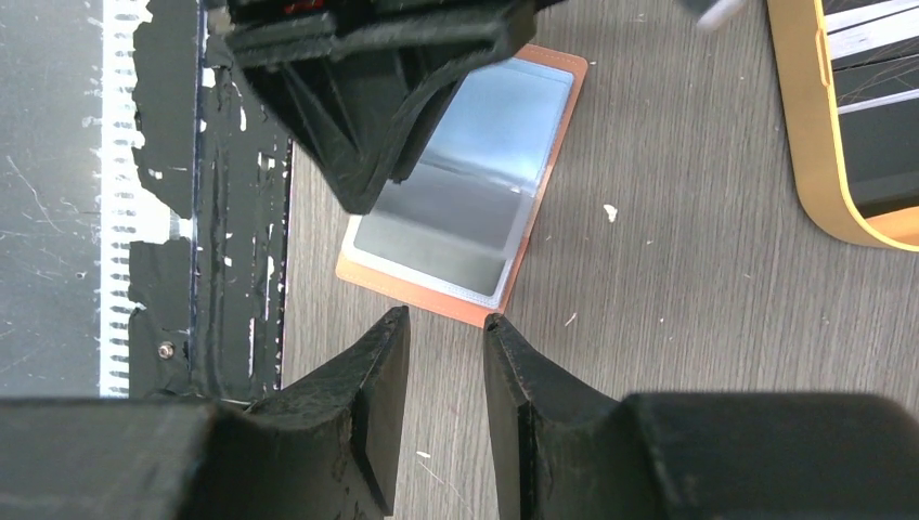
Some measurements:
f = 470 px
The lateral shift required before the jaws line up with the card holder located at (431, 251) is 0.4 inches to the left.
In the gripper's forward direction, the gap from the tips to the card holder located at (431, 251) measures 3.6 inches.
